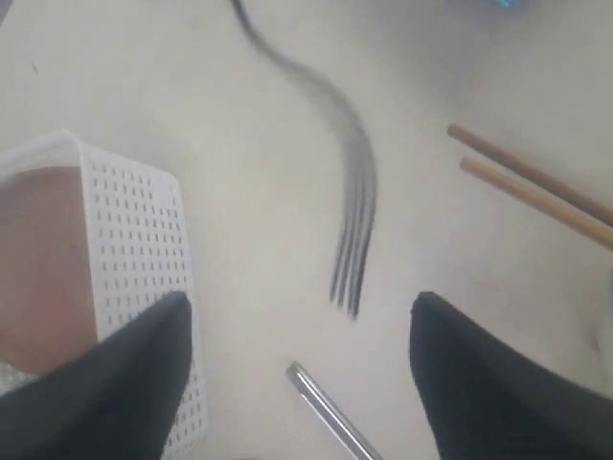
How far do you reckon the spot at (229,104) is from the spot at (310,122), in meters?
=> ~0.067 m
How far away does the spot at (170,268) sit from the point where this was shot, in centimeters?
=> ~31.8 cm
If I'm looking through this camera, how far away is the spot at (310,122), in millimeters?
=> ~309 mm
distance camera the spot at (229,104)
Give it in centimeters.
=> ~33.8 cm
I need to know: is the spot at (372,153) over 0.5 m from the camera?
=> No
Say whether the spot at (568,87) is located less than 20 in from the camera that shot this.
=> Yes
